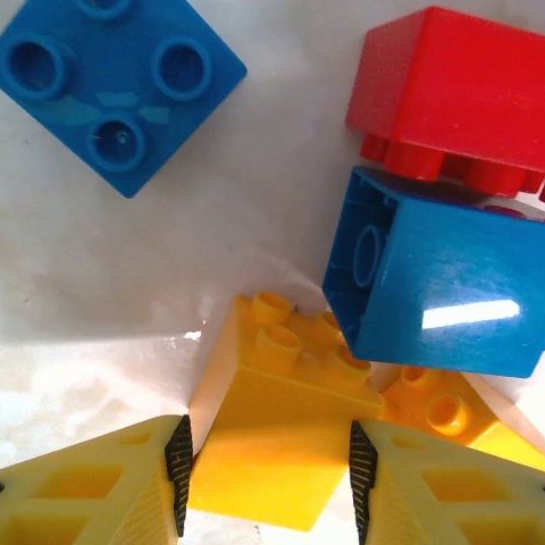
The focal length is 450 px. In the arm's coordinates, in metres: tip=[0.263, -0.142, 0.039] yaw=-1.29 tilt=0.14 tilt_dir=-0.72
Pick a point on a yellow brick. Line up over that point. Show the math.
Yellow brick: pixel (265, 433)
Where the gripper would land: (272, 439)
Offset right in the picture: about -0.002 m
Offset up in the picture: about 0.004 m
Picture right, in the arm's axes = (cos(yaw), sin(yaw)) = (cos(-1.29), sin(-1.29)) = (0.277, -0.961)
Picture up, in the arm's axes = (-sin(yaw), cos(yaw)) = (0.961, 0.277)
Move = offset right * picture right + offset up * picture up = -0.002 * (0.277, -0.961) + 0.004 * (0.961, 0.277) = (0.003, 0.003) m
Target = tip + move = (0.263, -0.142) + (0.003, 0.003) = (0.266, -0.139) m
Distance to move = sqrt(0.003^2 + 0.003^2) = 0.004 m
Lined up already (within 0.02 m)? 0.004 < 0.02, so yes
